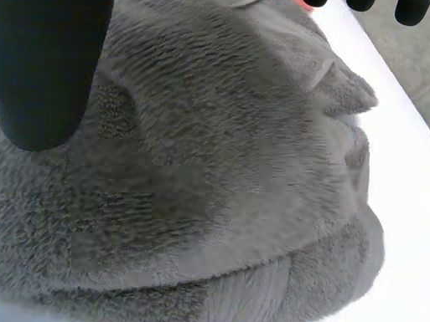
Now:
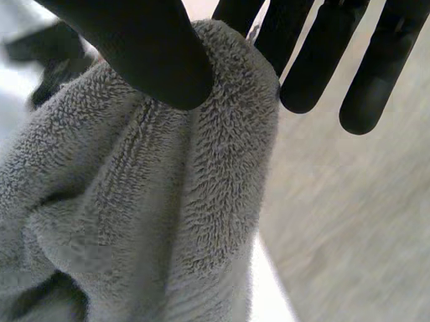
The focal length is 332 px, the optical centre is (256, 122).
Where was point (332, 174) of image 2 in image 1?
out of view
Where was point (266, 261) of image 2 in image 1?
[402, 88]
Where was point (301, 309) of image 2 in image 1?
out of view
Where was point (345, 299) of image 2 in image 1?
out of view
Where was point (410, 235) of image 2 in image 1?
out of view
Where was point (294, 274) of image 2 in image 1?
out of view
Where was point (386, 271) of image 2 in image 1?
out of view
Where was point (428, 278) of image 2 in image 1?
out of view
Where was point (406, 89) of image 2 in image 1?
out of view
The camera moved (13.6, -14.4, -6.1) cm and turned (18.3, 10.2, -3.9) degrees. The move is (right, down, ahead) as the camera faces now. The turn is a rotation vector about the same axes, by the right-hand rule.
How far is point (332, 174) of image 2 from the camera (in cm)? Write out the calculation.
Same point in image 1: out of view, so can't triangulate
Depth by eye: about 70.4 cm
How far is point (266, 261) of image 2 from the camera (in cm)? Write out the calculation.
Same point in image 1: (402, 88)
Lens distortion: small
Corrected for the turn = (402, 88) rotated by (-18.3, -10.2, 3.9) degrees = (336, 202)
Parallax in x = 336 - 266 = 70 px
Pixels from centre = 336 - 256 = 80 px
Depth = (focal length * move right - pixels from centre * move ahead) / parallax = (332 * 13.6 - 80 * (-6.1)) / 70 = (4515.2 - (-488)) / 70 = 5003.2 / 70 = 71.5 cm
